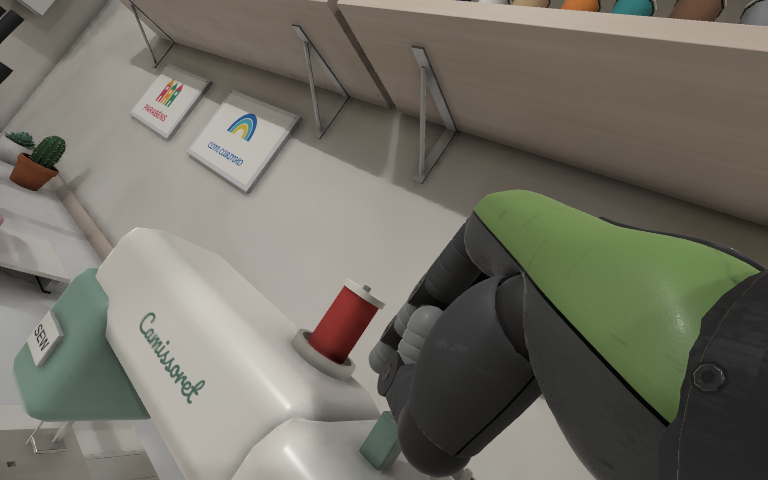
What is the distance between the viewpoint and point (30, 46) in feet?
5.205

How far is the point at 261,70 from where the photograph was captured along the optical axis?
0.933 meters

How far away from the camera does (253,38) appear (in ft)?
2.577

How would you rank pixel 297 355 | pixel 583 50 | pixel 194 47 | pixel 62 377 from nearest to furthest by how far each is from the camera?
pixel 297 355
pixel 62 377
pixel 583 50
pixel 194 47

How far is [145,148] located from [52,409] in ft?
3.200

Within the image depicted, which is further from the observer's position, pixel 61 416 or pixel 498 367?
pixel 61 416

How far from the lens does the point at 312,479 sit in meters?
0.137

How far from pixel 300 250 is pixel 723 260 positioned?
2.060ft

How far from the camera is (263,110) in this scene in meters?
0.842

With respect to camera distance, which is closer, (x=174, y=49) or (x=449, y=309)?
(x=449, y=309)

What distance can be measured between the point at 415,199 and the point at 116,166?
0.943 metres

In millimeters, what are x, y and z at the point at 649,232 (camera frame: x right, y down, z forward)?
(54, -2, 77)

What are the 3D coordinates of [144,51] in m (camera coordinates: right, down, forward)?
(-0.827, -0.651, 1.298)

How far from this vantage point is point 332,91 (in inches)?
30.90

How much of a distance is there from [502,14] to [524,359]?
387mm

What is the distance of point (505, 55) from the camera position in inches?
15.78

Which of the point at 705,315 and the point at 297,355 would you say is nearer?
the point at 705,315

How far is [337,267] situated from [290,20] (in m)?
0.413

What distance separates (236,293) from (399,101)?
49.5 cm

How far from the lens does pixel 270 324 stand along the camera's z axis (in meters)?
0.233

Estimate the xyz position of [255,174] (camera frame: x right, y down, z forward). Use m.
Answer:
(-0.263, -0.134, 0.768)

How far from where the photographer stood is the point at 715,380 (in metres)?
0.043

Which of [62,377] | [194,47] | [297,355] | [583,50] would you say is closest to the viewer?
[297,355]
